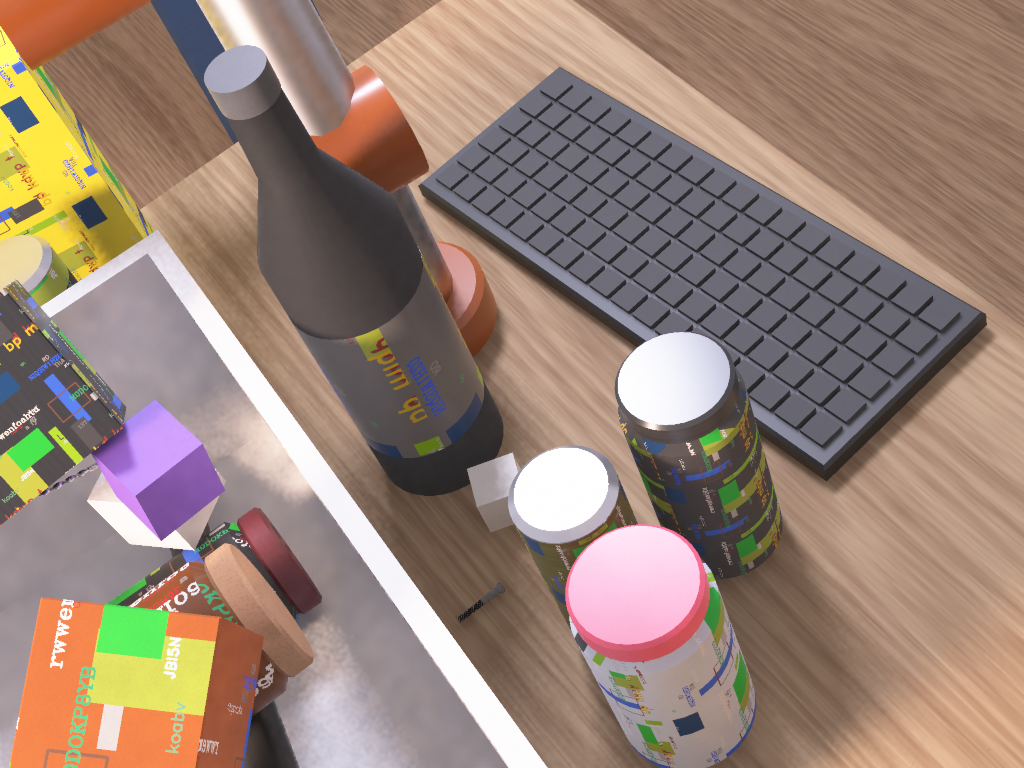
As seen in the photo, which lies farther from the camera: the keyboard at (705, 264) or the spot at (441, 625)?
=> The farther one is the keyboard at (705, 264).
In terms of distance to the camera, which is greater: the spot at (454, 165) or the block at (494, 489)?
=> The spot at (454, 165) lies farther out.
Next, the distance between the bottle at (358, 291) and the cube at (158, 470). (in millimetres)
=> Just about 132 mm.
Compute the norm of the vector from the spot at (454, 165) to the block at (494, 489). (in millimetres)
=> About 268 mm apart.
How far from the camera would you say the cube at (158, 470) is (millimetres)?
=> 797 mm or so.
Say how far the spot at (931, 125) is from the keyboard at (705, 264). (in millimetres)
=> roughly 1297 mm
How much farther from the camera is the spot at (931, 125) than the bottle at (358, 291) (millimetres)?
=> Looks like 1353 mm.
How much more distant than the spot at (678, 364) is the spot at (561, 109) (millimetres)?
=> 308 mm, approximately.
